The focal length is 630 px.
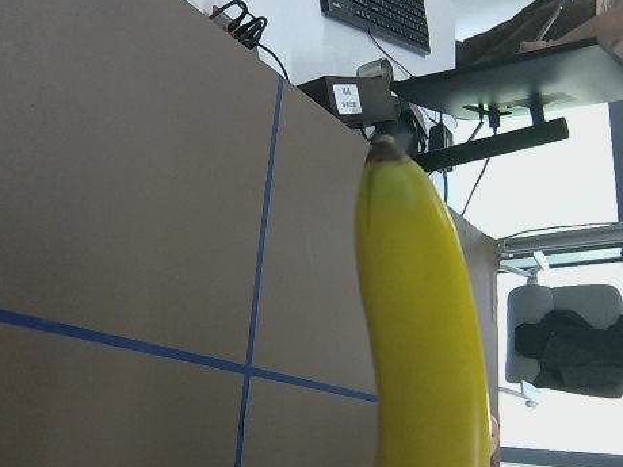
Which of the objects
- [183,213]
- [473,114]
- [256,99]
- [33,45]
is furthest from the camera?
[473,114]

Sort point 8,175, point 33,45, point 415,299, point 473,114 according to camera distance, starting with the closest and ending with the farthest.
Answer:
point 415,299 → point 8,175 → point 33,45 → point 473,114

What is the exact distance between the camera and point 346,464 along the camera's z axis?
0.870 metres

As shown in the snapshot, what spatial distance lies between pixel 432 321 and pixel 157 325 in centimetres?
49.0

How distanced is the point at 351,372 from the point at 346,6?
0.709 meters

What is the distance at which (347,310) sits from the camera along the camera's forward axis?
922mm

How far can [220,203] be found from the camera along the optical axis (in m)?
0.730

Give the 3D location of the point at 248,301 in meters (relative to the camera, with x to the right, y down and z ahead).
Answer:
(-0.076, 0.081, 0.751)

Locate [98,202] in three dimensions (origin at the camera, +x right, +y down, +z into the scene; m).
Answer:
(-0.205, -0.030, 0.593)

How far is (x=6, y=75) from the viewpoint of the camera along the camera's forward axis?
1.741 ft

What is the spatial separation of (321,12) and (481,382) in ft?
3.521

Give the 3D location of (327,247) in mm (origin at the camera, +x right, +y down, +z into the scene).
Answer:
(22, 19, 900)

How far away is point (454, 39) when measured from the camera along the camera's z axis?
171.6 cm

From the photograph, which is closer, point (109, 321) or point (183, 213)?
point (109, 321)

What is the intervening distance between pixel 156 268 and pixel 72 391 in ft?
0.492

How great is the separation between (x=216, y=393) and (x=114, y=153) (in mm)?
281

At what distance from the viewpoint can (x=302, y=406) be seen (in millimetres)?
809

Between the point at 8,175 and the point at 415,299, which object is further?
the point at 8,175

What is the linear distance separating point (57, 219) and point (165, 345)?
172mm

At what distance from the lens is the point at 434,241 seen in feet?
0.615

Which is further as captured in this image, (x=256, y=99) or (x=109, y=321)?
(x=256, y=99)

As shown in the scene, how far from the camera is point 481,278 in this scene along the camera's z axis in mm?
1359

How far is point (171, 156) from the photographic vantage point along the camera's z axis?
0.677 metres
